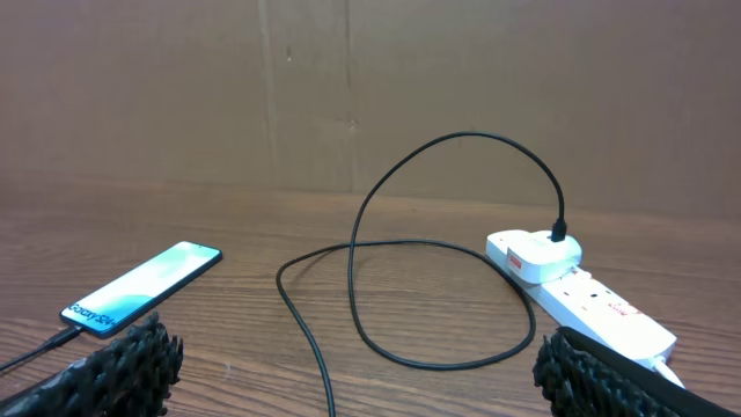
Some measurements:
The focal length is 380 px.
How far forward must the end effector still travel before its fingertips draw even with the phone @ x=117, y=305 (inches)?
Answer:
9.3 in
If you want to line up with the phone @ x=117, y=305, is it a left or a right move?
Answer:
left
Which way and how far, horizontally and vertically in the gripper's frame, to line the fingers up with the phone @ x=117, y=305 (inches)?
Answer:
left by 10.2 in and down by 7.1 in
